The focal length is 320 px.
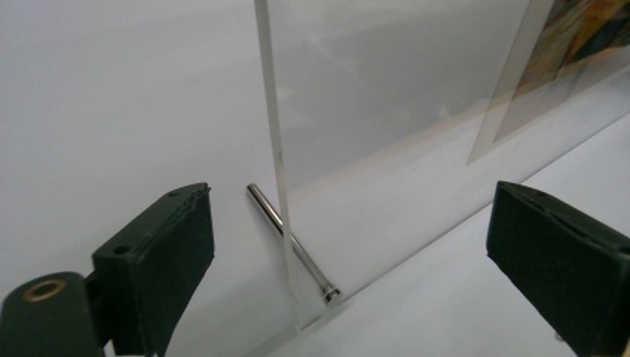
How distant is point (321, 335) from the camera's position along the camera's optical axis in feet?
0.416

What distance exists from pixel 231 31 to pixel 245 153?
120mm

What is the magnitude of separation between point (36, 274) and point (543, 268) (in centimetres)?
17.4

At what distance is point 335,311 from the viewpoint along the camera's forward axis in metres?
0.133

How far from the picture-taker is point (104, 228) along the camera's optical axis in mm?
142

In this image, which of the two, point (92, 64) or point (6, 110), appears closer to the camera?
point (6, 110)

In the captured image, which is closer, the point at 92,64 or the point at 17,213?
the point at 17,213

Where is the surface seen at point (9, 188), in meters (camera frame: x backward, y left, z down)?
(-0.148, 0.141, 0.004)

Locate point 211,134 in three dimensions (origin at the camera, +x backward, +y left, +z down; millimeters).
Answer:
(-181, 58, -25)

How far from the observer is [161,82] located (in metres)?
0.201

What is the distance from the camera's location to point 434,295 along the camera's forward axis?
0.463 ft

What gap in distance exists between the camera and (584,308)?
0.067 metres

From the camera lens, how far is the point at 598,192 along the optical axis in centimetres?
18.9

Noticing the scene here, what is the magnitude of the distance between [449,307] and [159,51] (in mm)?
231

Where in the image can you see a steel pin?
[311, 267]

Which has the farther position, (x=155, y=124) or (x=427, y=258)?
(x=155, y=124)

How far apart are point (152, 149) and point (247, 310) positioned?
0.326 ft

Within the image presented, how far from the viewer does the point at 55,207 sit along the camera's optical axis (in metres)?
0.145
